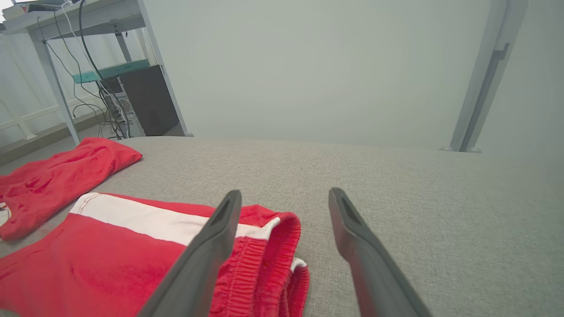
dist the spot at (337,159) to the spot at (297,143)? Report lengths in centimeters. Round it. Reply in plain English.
The distance of the spot at (337,159) from the spot at (297,143) is about 11 cm.

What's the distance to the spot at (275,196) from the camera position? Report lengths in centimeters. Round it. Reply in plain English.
From the look of it, the spot at (275,196) is 28 cm from the camera.

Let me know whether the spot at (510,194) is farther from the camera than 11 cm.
Yes.

